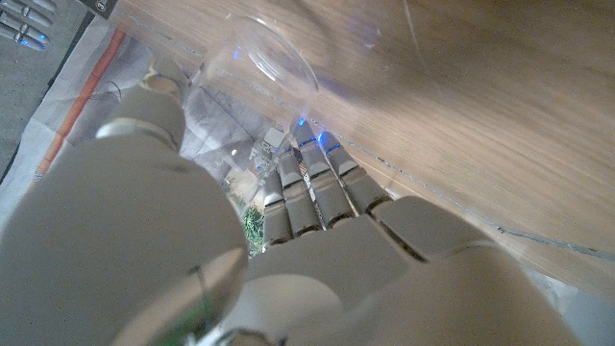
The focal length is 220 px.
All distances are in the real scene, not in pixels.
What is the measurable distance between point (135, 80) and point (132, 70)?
0.110 ft

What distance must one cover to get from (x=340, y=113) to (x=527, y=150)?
15.2 centimetres

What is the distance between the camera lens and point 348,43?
0.400 feet

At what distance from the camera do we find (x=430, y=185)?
29.1 cm

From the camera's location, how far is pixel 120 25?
59.3cm

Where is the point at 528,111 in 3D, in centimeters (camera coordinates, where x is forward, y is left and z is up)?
(9.4, -9.9, 2.7)

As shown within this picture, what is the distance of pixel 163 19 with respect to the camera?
0.29 m

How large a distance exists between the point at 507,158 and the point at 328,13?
0.14 m

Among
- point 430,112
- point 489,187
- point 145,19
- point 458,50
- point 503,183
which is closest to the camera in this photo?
point 458,50

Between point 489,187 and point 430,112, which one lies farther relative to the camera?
point 489,187

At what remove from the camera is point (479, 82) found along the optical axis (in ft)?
0.31

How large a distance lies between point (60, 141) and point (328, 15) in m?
1.02

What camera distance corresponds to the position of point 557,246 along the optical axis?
227 millimetres

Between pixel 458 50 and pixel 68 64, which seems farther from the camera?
pixel 68 64

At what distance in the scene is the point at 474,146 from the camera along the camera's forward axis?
144mm

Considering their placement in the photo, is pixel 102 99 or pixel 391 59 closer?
pixel 391 59

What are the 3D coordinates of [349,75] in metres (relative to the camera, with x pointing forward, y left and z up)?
(0.153, -0.033, 0.067)

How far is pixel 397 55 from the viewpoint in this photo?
0.11m

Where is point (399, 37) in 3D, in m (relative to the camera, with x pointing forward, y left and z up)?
(0.097, -0.044, 0.059)

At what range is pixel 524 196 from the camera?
6.63 inches

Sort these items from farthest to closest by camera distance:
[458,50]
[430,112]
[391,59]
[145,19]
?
[145,19], [430,112], [391,59], [458,50]

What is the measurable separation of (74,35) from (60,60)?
93 mm

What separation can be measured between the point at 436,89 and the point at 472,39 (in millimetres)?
36
